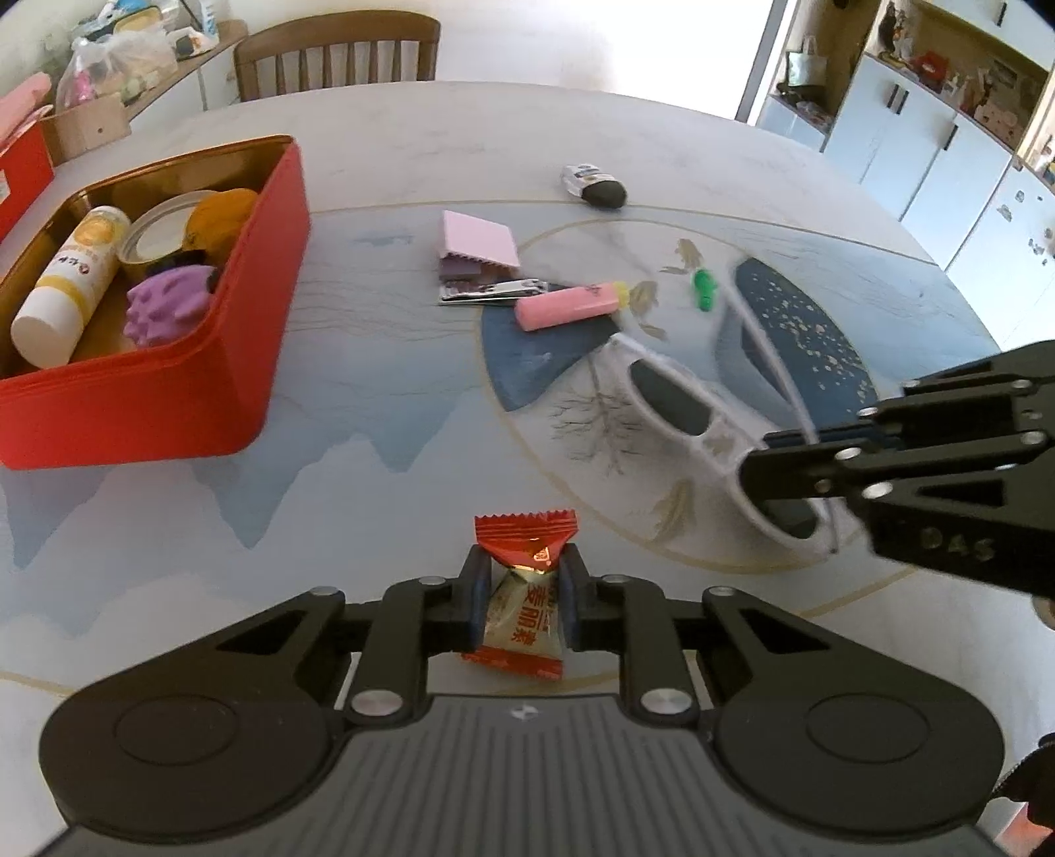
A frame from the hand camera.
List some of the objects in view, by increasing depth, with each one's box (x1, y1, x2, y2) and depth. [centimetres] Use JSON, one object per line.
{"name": "red box", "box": [0, 137, 310, 469], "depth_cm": 15.1}
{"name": "purple toy", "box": [124, 265, 216, 347], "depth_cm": 15.7}
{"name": "pink lighter", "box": [515, 281, 628, 331], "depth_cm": 23.2}
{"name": "silver nail clipper", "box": [440, 279, 552, 304], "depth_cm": 24.4}
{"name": "green plastic object", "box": [693, 269, 717, 311], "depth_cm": 26.8}

